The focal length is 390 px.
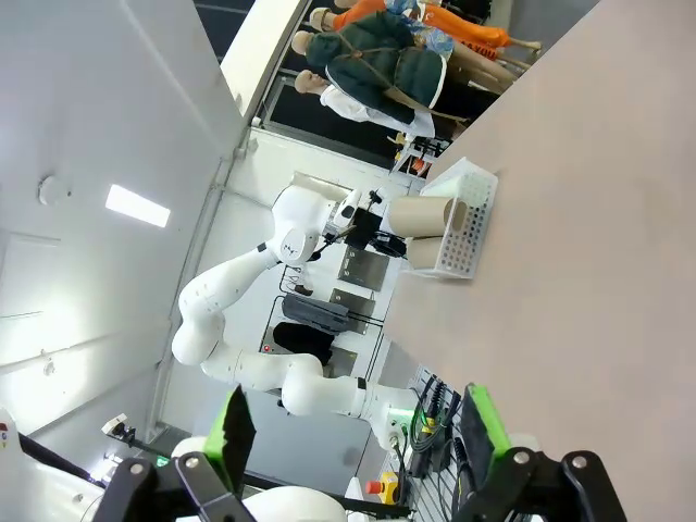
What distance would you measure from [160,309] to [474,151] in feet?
11.360

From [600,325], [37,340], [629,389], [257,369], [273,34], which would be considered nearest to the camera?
[629,389]

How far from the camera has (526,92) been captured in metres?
0.611

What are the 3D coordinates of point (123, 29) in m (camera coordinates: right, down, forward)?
(-1.191, -1.296, 1.558)

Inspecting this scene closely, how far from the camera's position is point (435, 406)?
944mm

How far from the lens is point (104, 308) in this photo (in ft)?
8.084

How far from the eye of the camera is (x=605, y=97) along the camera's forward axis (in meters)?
0.369

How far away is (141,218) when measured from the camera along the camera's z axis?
2673 millimetres

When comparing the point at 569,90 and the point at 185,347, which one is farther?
the point at 185,347

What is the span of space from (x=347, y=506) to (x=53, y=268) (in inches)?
78.93

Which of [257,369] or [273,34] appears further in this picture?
[273,34]

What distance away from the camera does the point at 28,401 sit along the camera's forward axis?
1.634 meters

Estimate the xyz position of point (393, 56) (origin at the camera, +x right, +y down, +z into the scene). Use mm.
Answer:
(238, -1198, 1927)

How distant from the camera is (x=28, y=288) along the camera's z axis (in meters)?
1.560

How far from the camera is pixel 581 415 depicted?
0.970 feet

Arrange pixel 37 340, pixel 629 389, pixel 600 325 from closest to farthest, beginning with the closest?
pixel 629 389 → pixel 600 325 → pixel 37 340

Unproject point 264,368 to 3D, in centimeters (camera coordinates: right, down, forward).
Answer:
(-22.9, 24.9, 103.8)

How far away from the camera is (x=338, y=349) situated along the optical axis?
4.152m

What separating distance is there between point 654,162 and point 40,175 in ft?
6.998

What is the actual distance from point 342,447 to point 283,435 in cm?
62.3

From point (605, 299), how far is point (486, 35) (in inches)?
112.67

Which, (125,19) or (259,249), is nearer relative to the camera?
(259,249)

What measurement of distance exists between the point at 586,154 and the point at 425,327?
1.703 ft
